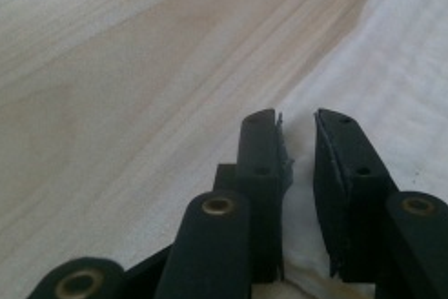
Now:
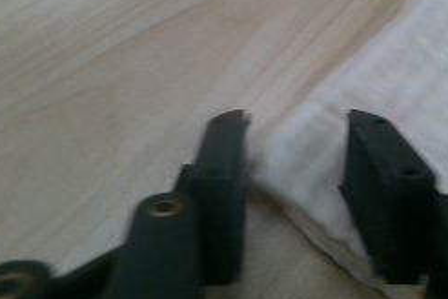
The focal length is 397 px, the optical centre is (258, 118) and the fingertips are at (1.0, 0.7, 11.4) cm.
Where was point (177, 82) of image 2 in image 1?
[132, 81]
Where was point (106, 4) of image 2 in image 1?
[66, 8]
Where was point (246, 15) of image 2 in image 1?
[203, 14]
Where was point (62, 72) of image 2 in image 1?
[20, 73]
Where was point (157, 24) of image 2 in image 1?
[115, 25]
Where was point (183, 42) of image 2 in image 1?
[139, 42]
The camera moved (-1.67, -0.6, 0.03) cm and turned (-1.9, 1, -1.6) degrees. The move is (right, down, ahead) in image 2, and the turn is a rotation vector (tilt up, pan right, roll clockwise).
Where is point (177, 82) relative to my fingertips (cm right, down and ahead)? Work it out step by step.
In image 1: (132, 81)
Lens distortion: small
With the camera's turn undone = (132, 81) rotated by (1.9, -1, 1.6) degrees = (125, 64)
Disparity in x = 125 - 177 = -52 px
Pixels from centre = 125 - 258 = -133 px
Depth = (focal length * move right - pixels from centre * move ahead) / disparity = (397 * (-1.67) - (-133) * 0.03) / (-52) = (-662.99 - (-3.99)) / (-52) = -659 / (-52) = 12.7 cm
Right of the camera = (x - centre x) * depth / focal length = (177 - 258) * 12.7 / 397 = -2.6 cm
Down from the camera = (y - centre y) * depth / focal length = (82 - 118) * 12.7 / 397 = -1.2 cm
Offset = (right, down, depth) - fingertips = (-2.6, -1.2, 12.7) - (1.0, 0.7, 11.4) = (-3.6, -1.9, 1.3) cm
If I closed now, would that point be between the fingertips? no
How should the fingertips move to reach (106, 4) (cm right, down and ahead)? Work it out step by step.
In image 1: (66, 8)
Lens distortion: small
With the camera's turn undone = (66, 8) rotated by (1.9, -1, 1.6) degrees = (59, -13)
Disparity in x = 59 - 106 = -47 px
Pixels from centre = 59 - 258 = -199 px
Depth = (focal length * move right - pixels from centre * move ahead) / disparity = (397 * (-1.67) - (-199) * 0.03) / (-47) = (-662.99 - (-5.97)) / (-47) = -657.02 / (-47) = 14.0 cm
Right of the camera = (x - centre x) * depth / focal length = (106 - 258) * 14.0 / 397 = -5.4 cm
Down from the camera = (y - centre y) * depth / focal length = (4 - 118) * 14.0 / 397 = -4.0 cm
Offset = (right, down, depth) - fingertips = (-5.4, -4.0, 14.0) - (1.0, 0.7, 11.4) = (-6.4, -4.7, 2.6) cm
If I closed now, would that point be between the fingertips? no
